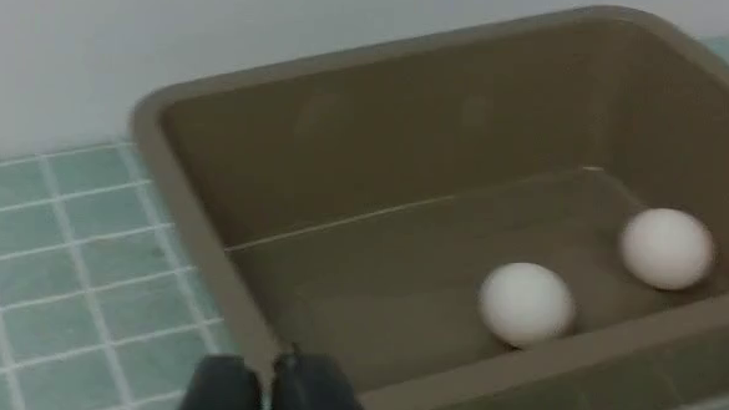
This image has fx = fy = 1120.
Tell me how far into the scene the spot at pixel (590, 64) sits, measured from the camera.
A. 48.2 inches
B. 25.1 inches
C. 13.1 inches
B
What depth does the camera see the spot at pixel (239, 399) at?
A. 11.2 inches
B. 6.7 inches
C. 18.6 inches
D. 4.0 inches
D
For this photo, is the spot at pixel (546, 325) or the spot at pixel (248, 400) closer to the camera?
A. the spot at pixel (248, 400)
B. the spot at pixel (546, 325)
A
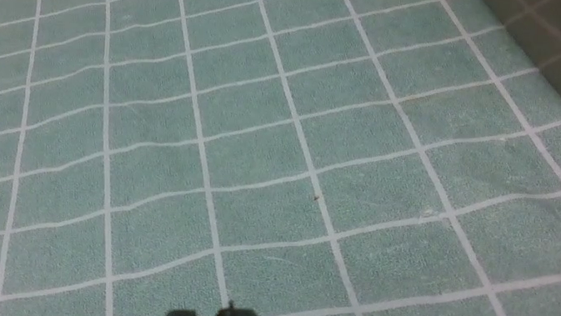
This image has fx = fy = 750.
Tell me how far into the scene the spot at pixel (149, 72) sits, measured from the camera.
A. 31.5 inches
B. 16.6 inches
B
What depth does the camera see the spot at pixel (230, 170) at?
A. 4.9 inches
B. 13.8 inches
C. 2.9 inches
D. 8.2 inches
B
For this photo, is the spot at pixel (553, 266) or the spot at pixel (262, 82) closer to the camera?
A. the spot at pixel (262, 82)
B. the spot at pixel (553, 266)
B
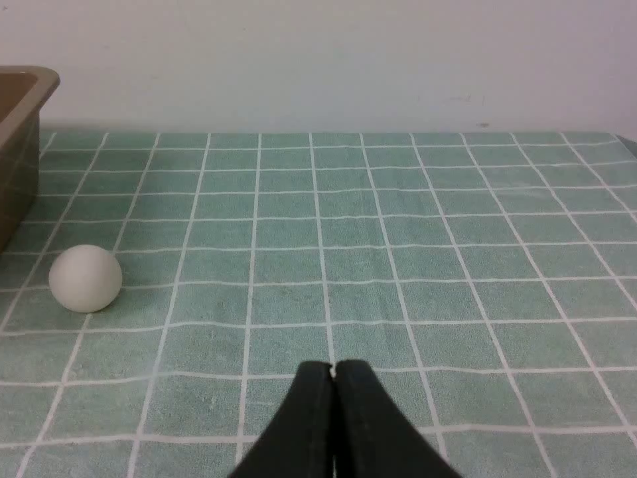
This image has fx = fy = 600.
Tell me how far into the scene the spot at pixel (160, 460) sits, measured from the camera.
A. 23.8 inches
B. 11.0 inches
B
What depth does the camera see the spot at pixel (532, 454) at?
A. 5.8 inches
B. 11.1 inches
B
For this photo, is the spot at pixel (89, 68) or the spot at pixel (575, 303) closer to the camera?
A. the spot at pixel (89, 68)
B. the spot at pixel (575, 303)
B
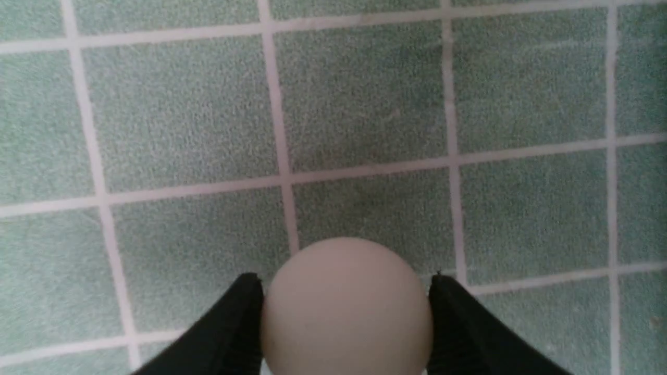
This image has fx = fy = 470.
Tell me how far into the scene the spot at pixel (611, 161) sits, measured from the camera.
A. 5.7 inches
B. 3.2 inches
A
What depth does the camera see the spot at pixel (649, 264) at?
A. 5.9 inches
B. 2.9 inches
A
